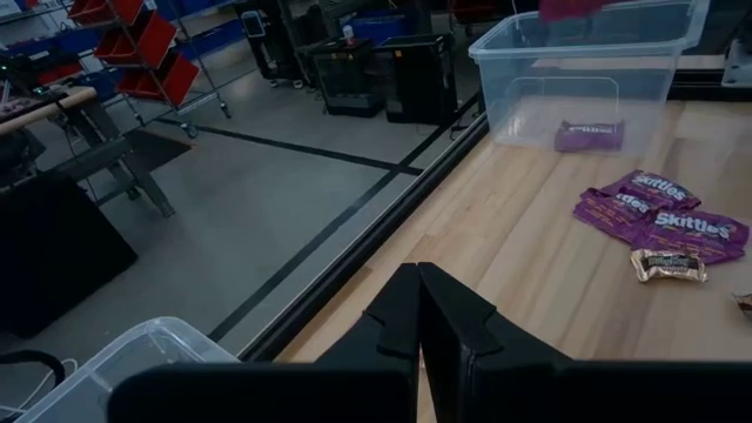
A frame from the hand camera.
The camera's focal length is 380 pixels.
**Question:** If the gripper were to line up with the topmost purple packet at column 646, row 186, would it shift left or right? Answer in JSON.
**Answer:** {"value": "right"}

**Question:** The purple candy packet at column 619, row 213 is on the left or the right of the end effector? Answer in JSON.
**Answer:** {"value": "right"}

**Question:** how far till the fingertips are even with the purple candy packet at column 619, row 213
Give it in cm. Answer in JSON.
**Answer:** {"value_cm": 28.7}

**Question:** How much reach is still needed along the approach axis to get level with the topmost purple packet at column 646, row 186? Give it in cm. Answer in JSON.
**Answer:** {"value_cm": 31.4}

